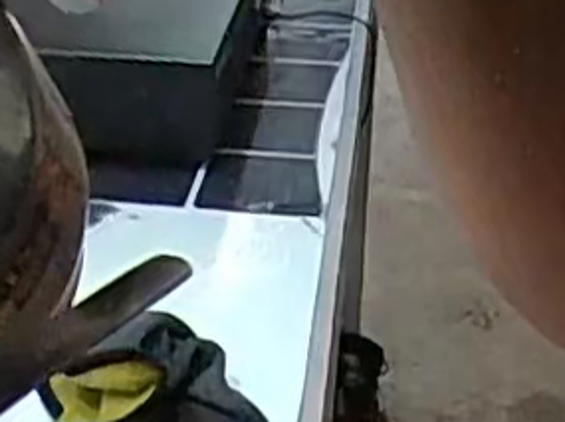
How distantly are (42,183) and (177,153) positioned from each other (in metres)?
0.752

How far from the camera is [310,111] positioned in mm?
970

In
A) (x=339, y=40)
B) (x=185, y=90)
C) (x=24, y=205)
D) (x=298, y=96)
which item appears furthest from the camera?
(x=339, y=40)

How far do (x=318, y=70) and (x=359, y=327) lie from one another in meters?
1.215

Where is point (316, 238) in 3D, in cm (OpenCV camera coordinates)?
(2.4, 1.9, 78.1)

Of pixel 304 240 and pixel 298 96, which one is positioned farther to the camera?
pixel 298 96

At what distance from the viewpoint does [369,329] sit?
2.165m

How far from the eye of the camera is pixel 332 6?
109.4 cm

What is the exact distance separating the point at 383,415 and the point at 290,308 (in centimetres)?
133.4

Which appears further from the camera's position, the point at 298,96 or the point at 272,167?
the point at 298,96

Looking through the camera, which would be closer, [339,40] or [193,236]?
[193,236]

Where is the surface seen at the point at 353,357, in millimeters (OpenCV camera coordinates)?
(135, 278, 2116)

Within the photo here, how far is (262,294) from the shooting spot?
82.3 centimetres

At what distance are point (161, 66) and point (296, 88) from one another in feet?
0.642

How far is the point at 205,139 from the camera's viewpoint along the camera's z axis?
91.7 centimetres

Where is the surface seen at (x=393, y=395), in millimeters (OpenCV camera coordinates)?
(211, 351, 2123)

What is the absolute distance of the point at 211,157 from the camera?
882 millimetres

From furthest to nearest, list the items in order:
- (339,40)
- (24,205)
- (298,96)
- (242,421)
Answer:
(339,40), (298,96), (242,421), (24,205)

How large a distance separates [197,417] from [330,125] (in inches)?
15.05

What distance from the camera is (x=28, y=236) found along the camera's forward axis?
0.609 feet

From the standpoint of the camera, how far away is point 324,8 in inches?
42.97

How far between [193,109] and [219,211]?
0.121m

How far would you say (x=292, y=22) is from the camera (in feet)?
3.556
